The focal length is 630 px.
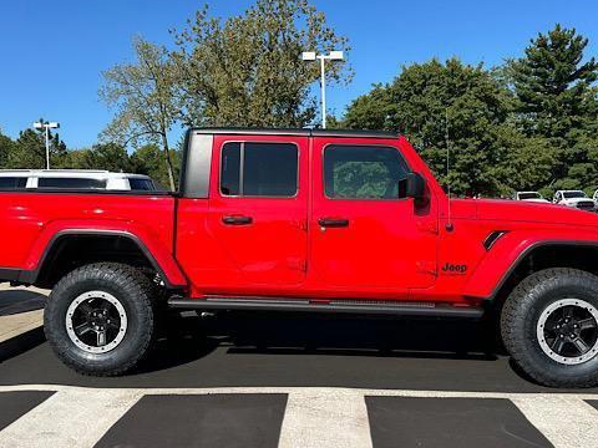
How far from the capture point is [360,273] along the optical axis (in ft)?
17.0

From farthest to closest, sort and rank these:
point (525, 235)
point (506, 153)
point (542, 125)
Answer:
1. point (542, 125)
2. point (506, 153)
3. point (525, 235)

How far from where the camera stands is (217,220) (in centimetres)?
526

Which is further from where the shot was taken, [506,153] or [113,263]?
[506,153]

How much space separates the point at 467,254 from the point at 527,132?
5588 centimetres

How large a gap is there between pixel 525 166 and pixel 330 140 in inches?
1879

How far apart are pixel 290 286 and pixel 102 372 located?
5.80 ft

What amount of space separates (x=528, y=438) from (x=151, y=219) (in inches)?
130

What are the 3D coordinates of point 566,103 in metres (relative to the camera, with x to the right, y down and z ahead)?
(23.63, -10.63, 54.80)

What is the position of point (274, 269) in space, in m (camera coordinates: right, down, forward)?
(-0.20, 0.38, 5.25)

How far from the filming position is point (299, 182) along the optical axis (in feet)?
17.5

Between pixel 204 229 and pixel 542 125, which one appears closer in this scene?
pixel 204 229

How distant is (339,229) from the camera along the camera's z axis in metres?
5.18

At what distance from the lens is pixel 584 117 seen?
180 ft

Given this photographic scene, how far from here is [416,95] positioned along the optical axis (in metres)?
45.4

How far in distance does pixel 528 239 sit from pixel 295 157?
79.8 inches

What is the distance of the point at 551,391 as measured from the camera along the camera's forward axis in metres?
5.00

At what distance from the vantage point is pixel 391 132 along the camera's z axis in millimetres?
5583

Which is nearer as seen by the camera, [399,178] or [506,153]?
[399,178]

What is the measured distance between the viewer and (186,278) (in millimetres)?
5313

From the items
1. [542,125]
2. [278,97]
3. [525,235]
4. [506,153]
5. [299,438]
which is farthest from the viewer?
[542,125]

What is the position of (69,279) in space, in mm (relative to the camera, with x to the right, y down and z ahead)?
(-1944, 469, 5372)

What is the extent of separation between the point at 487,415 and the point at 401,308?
1051 mm
